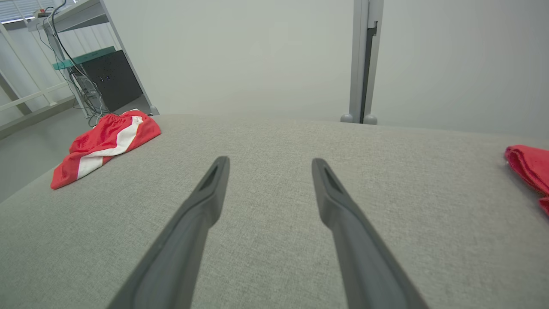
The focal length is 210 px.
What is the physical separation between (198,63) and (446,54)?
0.78 m

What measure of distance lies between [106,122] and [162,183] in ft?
0.94

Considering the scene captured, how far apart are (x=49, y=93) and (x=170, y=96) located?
267.4 centimetres

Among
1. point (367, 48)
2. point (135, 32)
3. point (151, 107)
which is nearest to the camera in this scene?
point (367, 48)

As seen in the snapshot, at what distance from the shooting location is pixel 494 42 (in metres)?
0.43

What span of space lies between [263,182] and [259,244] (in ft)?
0.29

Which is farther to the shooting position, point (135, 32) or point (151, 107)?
point (151, 107)

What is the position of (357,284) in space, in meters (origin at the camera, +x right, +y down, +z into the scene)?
(0.024, 0.038, 0.058)

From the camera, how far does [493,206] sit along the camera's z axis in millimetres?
204

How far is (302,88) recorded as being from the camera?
2.252ft

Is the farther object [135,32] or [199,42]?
[135,32]

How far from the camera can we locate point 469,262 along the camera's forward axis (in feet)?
0.55

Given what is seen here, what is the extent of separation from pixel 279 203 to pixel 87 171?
0.38 m

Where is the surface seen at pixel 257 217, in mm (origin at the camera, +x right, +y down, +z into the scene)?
(-18, 74, 237)

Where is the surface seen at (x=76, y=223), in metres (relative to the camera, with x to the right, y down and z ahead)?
(-0.275, 0.101, 0.284)

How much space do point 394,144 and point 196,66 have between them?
772 millimetres

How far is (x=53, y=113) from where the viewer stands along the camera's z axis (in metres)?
2.44

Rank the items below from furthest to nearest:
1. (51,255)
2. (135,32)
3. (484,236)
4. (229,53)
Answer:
1. (135,32)
2. (229,53)
3. (51,255)
4. (484,236)

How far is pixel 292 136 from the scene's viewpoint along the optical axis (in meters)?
0.38

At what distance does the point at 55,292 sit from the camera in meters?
0.21

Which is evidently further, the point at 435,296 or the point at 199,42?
the point at 199,42

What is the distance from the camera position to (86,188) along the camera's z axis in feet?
1.14

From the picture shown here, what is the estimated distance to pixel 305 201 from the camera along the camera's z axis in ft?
0.80
